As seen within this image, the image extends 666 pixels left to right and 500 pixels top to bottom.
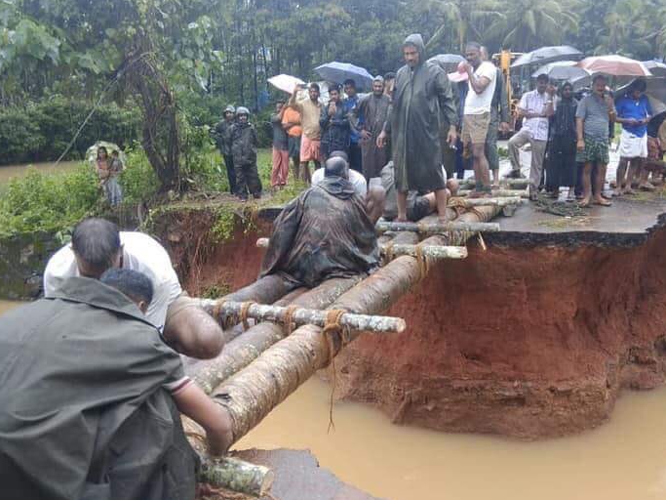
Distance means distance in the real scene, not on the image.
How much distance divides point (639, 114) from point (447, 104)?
8.81 feet

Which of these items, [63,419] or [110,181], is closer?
[63,419]

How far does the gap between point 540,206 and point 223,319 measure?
440 cm

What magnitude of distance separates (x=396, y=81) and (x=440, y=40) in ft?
78.8

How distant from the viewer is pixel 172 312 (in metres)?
3.05

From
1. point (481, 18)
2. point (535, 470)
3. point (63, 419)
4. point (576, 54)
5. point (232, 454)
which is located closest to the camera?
point (63, 419)

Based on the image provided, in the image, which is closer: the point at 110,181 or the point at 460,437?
the point at 460,437

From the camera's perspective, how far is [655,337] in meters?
7.50

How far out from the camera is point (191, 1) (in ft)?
31.4

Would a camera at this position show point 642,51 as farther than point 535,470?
Yes

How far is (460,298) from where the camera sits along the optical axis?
22.5ft

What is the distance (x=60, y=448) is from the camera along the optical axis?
1.80m

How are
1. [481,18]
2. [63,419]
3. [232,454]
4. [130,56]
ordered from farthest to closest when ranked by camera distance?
[481,18]
[130,56]
[232,454]
[63,419]

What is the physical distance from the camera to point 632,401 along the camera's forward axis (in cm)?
707

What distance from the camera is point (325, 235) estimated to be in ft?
16.0

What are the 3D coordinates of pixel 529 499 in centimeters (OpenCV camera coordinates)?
(160, 202, 570)

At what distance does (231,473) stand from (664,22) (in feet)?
110

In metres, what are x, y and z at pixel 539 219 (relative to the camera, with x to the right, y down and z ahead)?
(1.99, -0.30, 6.76)

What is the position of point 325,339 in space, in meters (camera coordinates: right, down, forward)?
(-0.04, 0.45, 3.54)

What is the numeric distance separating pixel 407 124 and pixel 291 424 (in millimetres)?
3177

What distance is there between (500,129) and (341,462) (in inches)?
154

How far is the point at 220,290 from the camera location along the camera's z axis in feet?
30.4

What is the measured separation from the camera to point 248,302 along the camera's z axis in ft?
12.9
